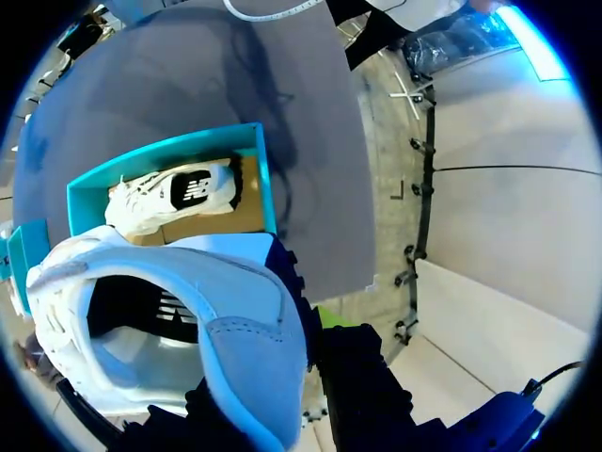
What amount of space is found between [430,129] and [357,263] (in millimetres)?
1593

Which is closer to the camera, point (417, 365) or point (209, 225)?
point (209, 225)

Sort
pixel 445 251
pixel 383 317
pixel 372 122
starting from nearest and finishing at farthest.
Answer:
pixel 445 251 → pixel 372 122 → pixel 383 317

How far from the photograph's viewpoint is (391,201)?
4.351 ft

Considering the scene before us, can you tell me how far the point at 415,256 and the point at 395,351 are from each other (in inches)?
40.82

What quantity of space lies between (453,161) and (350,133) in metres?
1.210

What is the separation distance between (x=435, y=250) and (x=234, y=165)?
143.9 cm

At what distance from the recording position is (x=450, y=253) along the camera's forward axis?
1.065 metres

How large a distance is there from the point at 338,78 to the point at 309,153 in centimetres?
21.5

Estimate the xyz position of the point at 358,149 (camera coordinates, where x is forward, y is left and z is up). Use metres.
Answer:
(0.397, -0.130, 0.178)

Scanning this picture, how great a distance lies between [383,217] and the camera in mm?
1330

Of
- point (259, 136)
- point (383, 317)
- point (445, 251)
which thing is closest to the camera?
point (259, 136)

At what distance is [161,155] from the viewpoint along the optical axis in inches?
9.12

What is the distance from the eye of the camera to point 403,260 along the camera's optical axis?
143.3 cm

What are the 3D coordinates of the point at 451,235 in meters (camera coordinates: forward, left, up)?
(1.073, -1.035, -0.035)

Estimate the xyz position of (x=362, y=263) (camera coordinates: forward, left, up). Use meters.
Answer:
(0.441, -0.146, -0.075)

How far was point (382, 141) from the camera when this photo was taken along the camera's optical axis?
1240 mm

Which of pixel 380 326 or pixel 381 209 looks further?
pixel 380 326

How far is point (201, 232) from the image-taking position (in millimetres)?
351

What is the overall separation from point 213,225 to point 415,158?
5.114ft

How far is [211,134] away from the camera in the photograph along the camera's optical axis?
0.210 m

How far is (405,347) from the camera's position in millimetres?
1479
